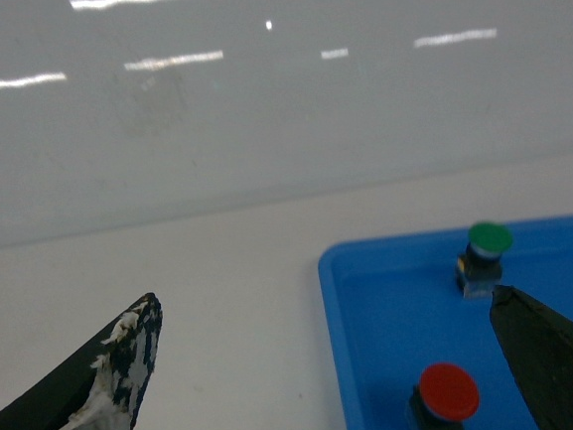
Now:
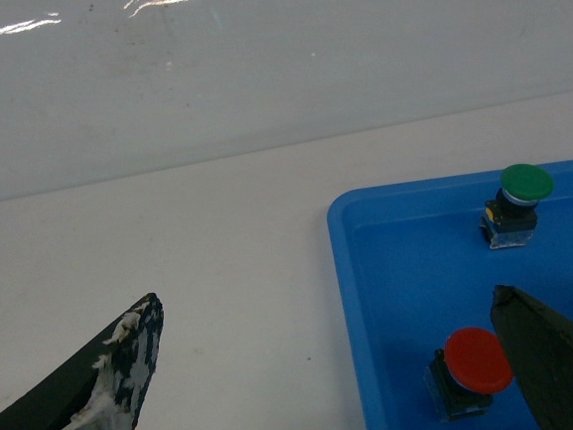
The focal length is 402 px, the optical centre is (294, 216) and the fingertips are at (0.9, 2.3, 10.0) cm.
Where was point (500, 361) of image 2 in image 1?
[468, 392]
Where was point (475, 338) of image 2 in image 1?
[445, 372]
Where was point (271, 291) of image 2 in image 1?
[266, 333]
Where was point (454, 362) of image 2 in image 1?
[428, 395]
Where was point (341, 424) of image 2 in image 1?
out of view
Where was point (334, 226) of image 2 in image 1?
[324, 275]
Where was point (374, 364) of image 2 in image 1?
[359, 399]
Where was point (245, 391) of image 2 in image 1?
[241, 426]
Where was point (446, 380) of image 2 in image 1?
[423, 413]
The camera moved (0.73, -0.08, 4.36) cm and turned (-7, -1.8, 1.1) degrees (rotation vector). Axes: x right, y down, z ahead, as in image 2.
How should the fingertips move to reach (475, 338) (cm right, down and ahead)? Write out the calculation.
In image 1: (445, 372)
Lens distortion: small, but the point shifts too little to triangulate reliably
Estimated depth ≈ 23.4 cm
Right of the camera = (x - centre x) · depth / focal length = (475 - 294) · 23.4 / 402 = 10.5 cm
Down from the camera = (y - centre y) · depth / focal length = (338 - 216) · 23.4 / 402 = 7.1 cm
Offset = (right, down, depth) - fingertips = (10.5, 7.1, 23.4) - (0.9, 2.3, 10.0) = (9.6, 4.8, 13.4) cm
Between the fingers? no
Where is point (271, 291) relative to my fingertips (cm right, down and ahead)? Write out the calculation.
In image 1: (266, 333)
Lens distortion: small
Corrected for the turn = (266, 333) rotated by (7, 1.8, -1.1) degrees = (281, 282)
Disparity in x = 281 - 271 = 10 px
Pixels from centre = 281 - 294 = -13 px
Depth = (focal length · move right - pixels from centre · move ahead) / disparity = (402 · 0.73 - (-13) · 4.36) / 10 = (293.46 - (-56.68)) / 10 = 350.14 / 10 = 35.0 cm
Right of the camera = (x - centre x) · depth / focal length = (271 - 294) · 35.0 / 402 = -2.0 cm
Down from the camera = (y - centre y) · depth / focal length = (291 - 216) · 35.0 / 402 = 6.5 cm
Offset = (right, down, depth) - fingertips = (-2.0, 6.5, 35.0) - (0.9, 2.3, 10.0) = (-2.9, 4.2, 25.0) cm
Between the fingers? no
